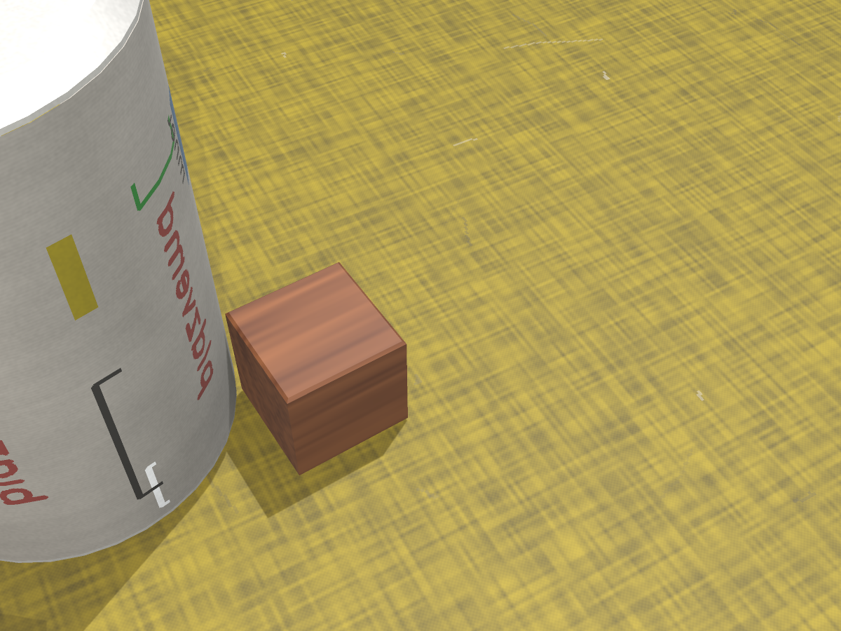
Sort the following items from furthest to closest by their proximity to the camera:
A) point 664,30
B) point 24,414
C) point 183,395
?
1. point 664,30
2. point 183,395
3. point 24,414

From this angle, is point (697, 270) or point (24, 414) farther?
point (697, 270)

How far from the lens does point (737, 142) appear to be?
0.29 m

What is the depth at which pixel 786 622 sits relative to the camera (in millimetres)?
198

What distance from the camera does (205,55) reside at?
32.0 cm

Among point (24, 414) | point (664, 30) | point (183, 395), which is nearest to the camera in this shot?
point (24, 414)

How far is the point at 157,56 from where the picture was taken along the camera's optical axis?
15.9 centimetres

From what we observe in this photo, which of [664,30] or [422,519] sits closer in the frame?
[422,519]

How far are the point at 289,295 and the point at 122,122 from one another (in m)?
0.07

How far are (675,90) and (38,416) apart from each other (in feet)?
0.71

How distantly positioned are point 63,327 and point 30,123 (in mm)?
37

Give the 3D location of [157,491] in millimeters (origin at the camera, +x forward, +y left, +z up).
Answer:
(201, 52, -35)

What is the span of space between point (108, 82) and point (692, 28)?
0.24 metres

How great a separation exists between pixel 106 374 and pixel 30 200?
41 millimetres

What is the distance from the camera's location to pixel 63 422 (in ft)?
0.56

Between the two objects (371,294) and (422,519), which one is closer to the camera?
(422,519)

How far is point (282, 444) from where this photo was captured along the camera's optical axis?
0.723ft

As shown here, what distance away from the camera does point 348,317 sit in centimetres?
21.2

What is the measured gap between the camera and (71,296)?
155 mm

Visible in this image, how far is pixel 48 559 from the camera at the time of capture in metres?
0.20

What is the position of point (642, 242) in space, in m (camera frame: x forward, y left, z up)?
(0.266, -0.058, 0.019)

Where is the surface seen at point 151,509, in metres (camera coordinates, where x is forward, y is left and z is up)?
(0.203, 0.054, -0.039)

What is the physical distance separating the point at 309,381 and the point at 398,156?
106 mm
